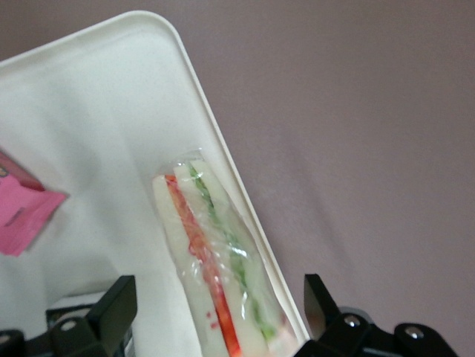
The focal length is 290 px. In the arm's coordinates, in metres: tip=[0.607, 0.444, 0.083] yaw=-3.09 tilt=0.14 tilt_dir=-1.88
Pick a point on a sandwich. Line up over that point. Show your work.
Sandwich: at (208, 246)
Where the gripper would land: (223, 262)
Offset right in the picture ≈ -0.010 m
Offset up in the picture ≈ 0.010 m
Picture right, in the arm's axes = (cos(yaw), sin(yaw)) = (cos(-3.09), sin(-3.09)) = (-0.999, -0.052)
Picture up, in the arm's axes = (-sin(yaw), cos(yaw)) = (0.052, -0.999)
Move = offset right × picture right + offset up × picture up = -0.010 × (-0.999, -0.052) + 0.010 × (0.052, -0.999) = (0.011, -0.009) m
New position = tip + move = (0.607, 0.444) + (0.011, -0.009) = (0.618, 0.435) m
Length of the move = √(0.011² + (-0.009)²) = 0.014 m
Lined up before the move (within 0.02 m)? 0.014 < 0.02, so yes
